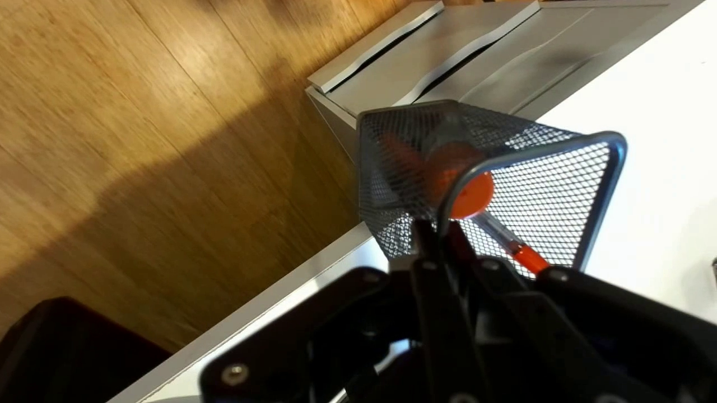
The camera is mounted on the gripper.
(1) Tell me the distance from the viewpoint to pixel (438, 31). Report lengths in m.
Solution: Somewhere near 0.841 meters.
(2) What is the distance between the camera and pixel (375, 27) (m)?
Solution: It's about 1.025 meters away.
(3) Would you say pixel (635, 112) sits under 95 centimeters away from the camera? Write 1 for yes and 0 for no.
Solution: 1
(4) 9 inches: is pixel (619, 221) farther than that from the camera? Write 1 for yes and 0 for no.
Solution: 1
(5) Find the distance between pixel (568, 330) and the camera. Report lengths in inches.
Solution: About 3.6 inches.
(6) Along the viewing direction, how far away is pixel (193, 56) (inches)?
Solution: Maybe 35.8 inches.
